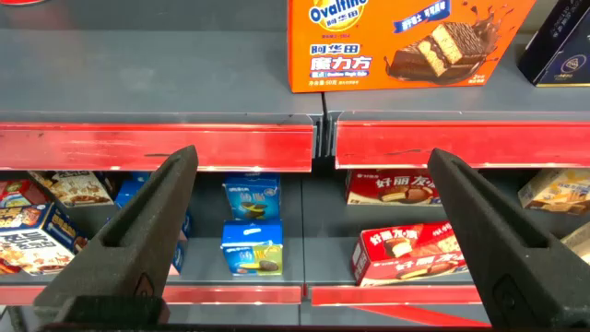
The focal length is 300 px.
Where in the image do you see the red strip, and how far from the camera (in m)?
[157,146], 0.248 m

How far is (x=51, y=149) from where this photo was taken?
24.8cm

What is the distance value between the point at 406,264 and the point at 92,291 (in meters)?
0.50

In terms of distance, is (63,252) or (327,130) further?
(63,252)

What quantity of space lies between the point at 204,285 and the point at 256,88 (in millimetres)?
428

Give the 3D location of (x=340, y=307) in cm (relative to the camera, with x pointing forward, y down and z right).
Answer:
(59.9, 28.3, 9.4)

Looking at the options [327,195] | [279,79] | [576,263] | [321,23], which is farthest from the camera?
[327,195]

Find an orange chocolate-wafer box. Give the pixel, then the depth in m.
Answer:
(406, 41), 0.232 m

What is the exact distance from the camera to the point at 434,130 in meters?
0.24

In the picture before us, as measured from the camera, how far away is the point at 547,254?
0.07m

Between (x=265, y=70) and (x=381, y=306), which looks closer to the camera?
(x=265, y=70)

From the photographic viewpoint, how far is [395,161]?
0.25 metres

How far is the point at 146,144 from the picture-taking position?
0.812ft

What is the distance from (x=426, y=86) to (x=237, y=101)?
0.545 feet

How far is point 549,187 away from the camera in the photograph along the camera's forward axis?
590 millimetres

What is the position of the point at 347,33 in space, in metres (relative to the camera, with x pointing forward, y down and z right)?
(0.225, -0.099, 0.040)

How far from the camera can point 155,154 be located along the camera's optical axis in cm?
25.1

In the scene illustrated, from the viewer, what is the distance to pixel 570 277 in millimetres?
68

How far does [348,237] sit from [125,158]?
0.46 m
